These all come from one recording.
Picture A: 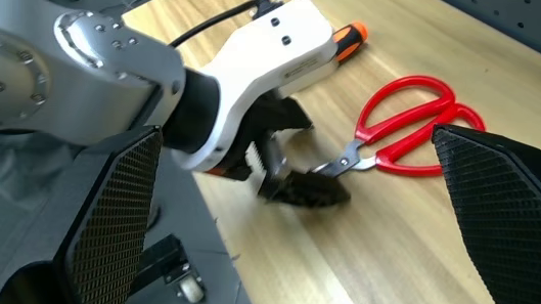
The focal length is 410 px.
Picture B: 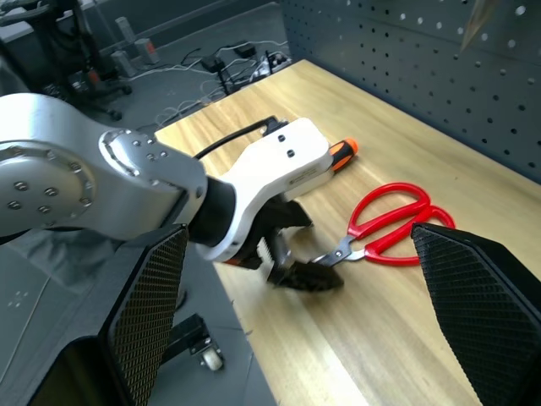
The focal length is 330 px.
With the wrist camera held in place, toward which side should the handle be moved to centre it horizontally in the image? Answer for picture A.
left
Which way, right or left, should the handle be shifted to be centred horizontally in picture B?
left
